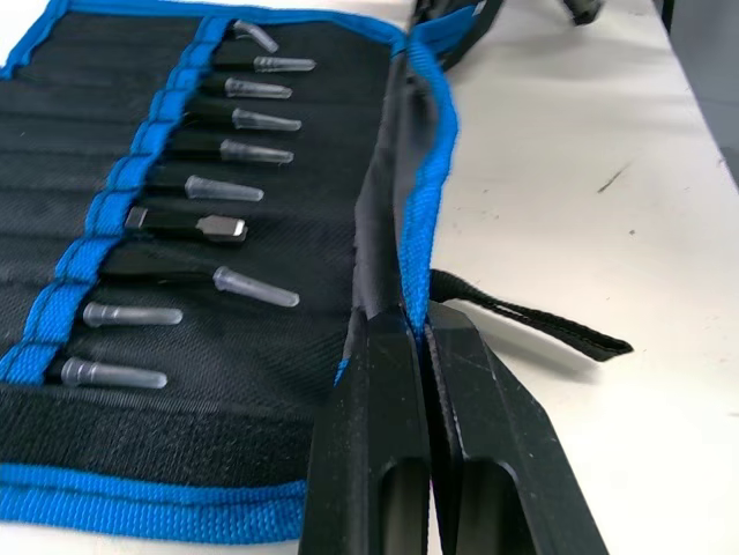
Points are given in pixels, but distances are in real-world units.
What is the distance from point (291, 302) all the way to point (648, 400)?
0.102 meters

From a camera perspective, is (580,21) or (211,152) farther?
(580,21)

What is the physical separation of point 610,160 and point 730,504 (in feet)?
0.400

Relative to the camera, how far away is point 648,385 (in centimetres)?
12.3

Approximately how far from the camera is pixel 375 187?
0.487 feet

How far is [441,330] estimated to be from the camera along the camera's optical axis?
76 millimetres

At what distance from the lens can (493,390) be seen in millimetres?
65

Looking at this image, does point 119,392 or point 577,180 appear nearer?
point 119,392

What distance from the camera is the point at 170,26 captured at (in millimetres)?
217

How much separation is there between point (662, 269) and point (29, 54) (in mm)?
275

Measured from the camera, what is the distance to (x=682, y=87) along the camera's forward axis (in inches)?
8.11

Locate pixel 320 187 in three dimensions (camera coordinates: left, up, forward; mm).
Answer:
(17, 30, 156)

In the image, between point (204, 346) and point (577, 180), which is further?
point (577, 180)

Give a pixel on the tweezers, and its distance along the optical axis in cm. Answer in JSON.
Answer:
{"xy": [198, 226], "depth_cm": 14.2}

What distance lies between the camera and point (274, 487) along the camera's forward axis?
10.2cm

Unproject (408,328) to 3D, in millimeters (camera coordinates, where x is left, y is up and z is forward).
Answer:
(-7, -9, 80)

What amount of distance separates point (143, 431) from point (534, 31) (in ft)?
0.808

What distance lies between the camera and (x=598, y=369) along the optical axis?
12.6cm
